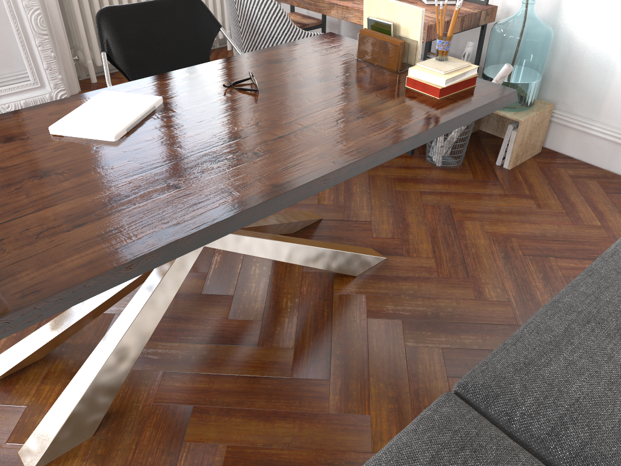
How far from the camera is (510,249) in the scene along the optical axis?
8.01 feet

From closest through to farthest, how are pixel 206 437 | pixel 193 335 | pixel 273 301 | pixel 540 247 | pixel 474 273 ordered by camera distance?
1. pixel 206 437
2. pixel 193 335
3. pixel 273 301
4. pixel 474 273
5. pixel 540 247

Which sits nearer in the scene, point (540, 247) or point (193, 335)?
point (193, 335)

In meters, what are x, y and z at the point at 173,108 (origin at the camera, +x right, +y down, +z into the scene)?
(-0.46, -0.46, 1.81)

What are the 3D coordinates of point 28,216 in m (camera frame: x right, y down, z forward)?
(-0.67, -0.07, 1.29)

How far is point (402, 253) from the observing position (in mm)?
2413

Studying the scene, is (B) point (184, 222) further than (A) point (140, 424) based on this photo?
No

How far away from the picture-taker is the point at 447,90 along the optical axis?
191 centimetres

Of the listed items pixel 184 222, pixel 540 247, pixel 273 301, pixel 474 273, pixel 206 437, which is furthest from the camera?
pixel 540 247

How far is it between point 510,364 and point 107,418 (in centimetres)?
123

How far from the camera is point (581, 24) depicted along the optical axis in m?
2.88

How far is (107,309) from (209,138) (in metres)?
0.89

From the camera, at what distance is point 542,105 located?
9.96ft

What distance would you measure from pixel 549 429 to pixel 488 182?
1.88 m

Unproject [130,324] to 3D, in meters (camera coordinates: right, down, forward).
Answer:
(-0.58, 0.26, 1.74)

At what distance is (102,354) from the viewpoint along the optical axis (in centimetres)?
171

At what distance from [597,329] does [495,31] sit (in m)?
1.90

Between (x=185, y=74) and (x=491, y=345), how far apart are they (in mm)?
1542

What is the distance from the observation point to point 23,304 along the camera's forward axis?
104cm

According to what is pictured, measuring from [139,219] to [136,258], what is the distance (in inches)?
5.9

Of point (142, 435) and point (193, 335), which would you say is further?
point (193, 335)

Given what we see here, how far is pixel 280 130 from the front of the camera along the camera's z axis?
168 cm

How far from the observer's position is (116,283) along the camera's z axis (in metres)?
1.14
